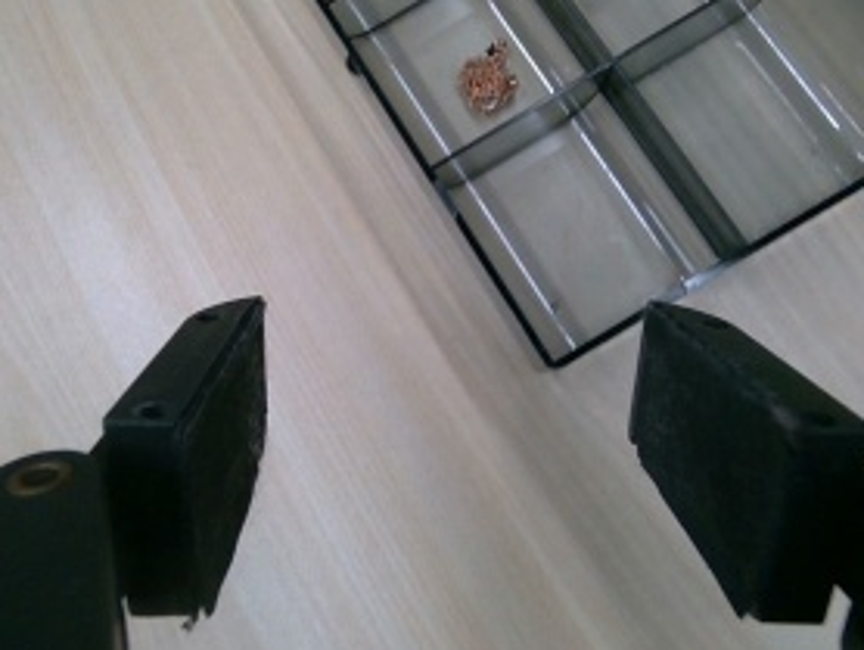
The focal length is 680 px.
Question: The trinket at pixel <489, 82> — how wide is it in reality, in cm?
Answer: approximately 1.6 centimeters

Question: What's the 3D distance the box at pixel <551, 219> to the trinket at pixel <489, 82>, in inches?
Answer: approximately 1.9 inches

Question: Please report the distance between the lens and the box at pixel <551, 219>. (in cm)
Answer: approximately 20.1 centimeters

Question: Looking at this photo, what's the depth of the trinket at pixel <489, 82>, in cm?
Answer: approximately 20.9 centimeters

